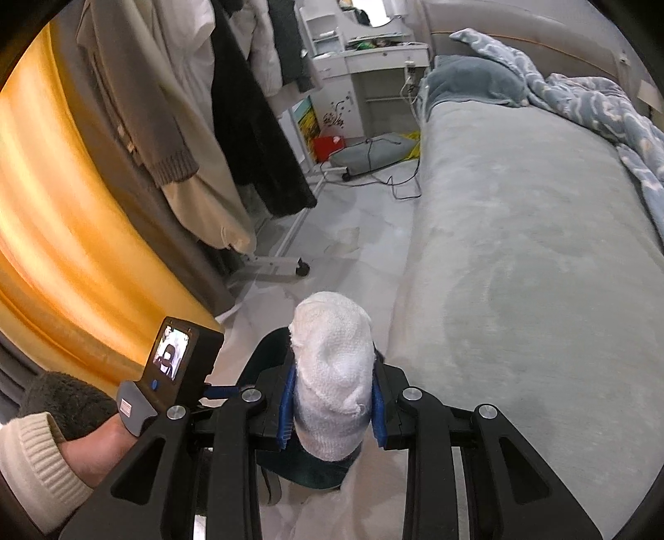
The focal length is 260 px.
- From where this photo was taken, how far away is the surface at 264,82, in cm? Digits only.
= 72.4
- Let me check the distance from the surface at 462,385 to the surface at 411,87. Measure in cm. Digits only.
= 146.6
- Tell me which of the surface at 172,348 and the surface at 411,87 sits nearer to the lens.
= surface at 172,348
